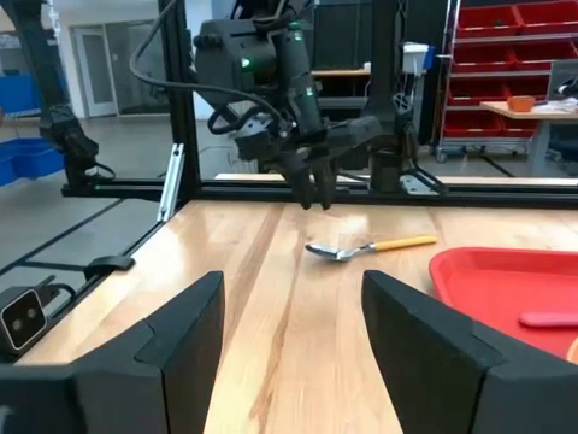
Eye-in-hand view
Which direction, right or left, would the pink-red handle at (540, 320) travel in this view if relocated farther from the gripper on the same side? right
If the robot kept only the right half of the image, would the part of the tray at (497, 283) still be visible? yes
